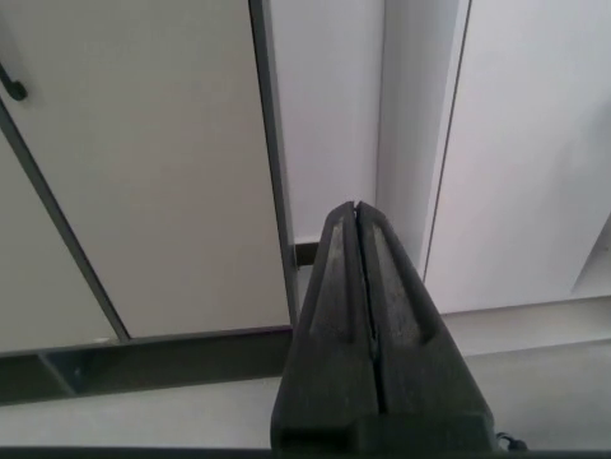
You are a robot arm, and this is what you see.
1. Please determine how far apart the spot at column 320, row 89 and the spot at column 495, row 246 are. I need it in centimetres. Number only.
33.8
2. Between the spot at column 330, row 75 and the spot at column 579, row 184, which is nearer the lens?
spot at column 579, row 184
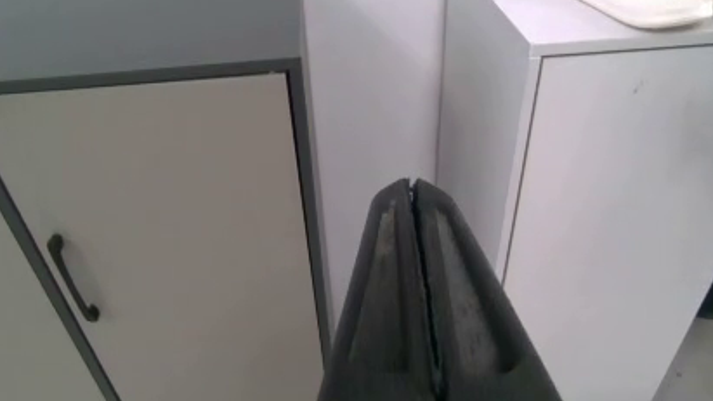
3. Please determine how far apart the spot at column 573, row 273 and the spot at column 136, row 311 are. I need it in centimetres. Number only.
40.4
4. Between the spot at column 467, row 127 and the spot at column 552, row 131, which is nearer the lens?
spot at column 552, row 131
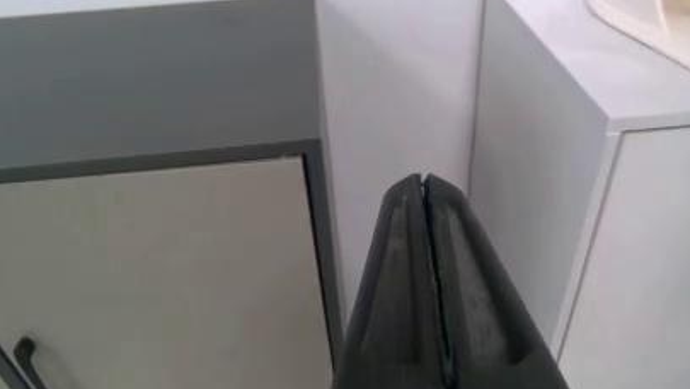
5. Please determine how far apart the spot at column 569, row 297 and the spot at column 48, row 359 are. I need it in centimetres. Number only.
38.3
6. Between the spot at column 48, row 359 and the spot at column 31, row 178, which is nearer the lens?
spot at column 31, row 178
